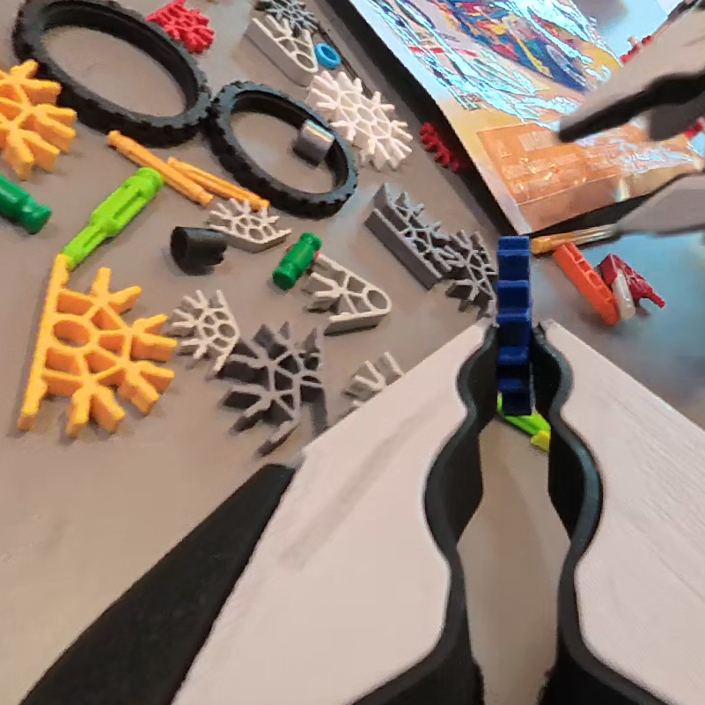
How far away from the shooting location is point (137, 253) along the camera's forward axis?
179 mm

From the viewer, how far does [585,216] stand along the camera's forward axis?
1.012 ft

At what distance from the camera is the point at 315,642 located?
7.2cm

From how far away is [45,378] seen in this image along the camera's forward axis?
145 mm

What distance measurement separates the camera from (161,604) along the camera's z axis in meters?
0.08

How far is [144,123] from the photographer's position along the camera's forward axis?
19.5 centimetres

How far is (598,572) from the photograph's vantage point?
73 mm
